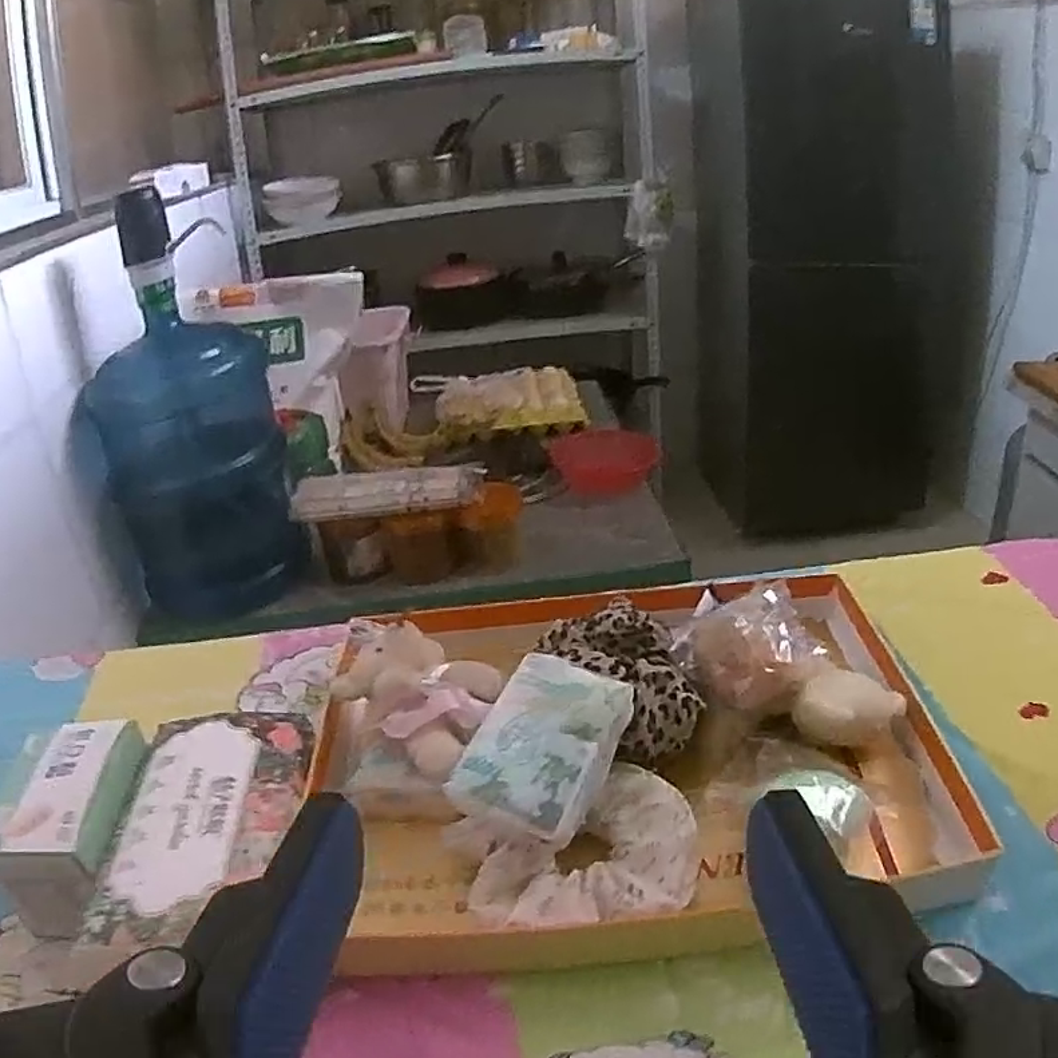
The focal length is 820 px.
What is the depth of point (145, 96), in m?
1.479
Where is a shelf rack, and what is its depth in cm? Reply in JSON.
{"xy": [438, 123], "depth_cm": 196.3}
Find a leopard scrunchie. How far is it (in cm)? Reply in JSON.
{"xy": [638, 672], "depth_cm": 37.1}
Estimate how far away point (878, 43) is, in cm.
147.6
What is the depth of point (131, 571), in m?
1.088
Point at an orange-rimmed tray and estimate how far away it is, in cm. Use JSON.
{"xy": [946, 805], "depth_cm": 34.1}
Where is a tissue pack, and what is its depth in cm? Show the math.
Location: (538, 752)
Edge pixels: (485, 719), (604, 779)
Size in pixels = √((604 − 485)² + (779 − 719)²) = 133 px
Real size ≈ 5.6 cm
Depth = focal length × real size ÷ size in pixels = 820 × 5.6 ÷ 133 = 34.5 cm
